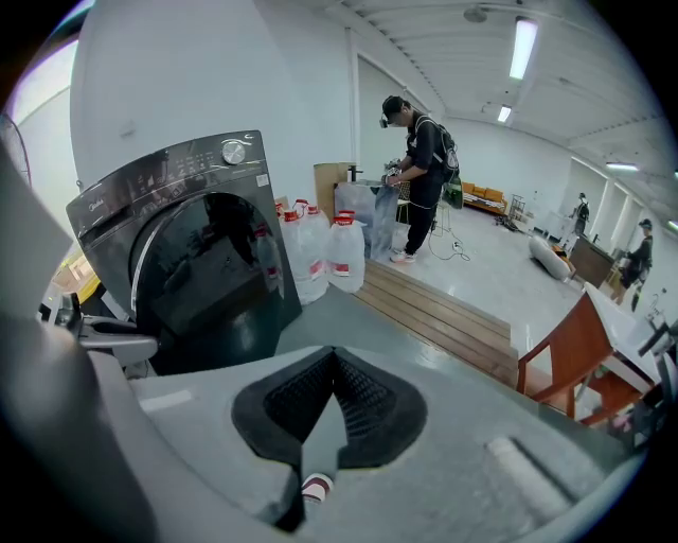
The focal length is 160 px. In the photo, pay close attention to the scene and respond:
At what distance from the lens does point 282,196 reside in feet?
4.14

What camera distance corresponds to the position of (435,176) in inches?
44.60

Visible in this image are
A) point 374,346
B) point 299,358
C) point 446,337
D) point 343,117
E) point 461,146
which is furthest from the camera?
point 461,146

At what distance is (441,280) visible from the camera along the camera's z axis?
1.45 meters

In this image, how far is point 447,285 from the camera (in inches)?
54.43

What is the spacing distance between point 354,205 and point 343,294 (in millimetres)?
941

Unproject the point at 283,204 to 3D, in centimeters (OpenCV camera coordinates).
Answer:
(-45.5, -53.3, 127.8)

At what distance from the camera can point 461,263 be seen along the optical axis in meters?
1.68

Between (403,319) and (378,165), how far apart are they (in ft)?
7.89

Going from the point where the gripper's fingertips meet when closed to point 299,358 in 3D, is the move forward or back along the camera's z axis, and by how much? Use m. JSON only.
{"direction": "back", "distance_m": 0.021}

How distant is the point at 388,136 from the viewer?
2164mm

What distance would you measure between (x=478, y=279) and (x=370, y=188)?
4.961 ft

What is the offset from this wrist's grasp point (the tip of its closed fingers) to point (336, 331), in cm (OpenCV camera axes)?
(0.4, 26.9, 65.7)

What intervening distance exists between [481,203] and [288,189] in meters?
5.20

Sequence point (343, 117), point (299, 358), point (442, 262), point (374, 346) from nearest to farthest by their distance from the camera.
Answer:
1. point (299, 358)
2. point (374, 346)
3. point (343, 117)
4. point (442, 262)

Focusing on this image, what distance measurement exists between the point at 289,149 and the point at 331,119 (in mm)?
584

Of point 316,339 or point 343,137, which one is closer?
point 316,339

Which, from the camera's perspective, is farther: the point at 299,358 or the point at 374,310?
the point at 374,310

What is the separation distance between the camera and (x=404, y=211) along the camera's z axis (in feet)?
8.20

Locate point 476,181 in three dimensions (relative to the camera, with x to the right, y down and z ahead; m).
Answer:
(4.169, -2.540, 3.556)

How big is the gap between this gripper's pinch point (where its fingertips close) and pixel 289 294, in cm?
65.3

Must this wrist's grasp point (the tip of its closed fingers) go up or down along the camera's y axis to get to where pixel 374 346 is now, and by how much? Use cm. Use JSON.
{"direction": "down", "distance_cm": 31.7}

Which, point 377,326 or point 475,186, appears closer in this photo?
point 377,326

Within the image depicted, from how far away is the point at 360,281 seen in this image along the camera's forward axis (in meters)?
1.10

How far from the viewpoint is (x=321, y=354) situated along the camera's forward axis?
0.09 m

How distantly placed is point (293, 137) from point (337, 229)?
3.080 feet

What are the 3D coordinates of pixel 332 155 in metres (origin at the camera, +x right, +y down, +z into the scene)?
(-0.048, -1.136, 1.445)
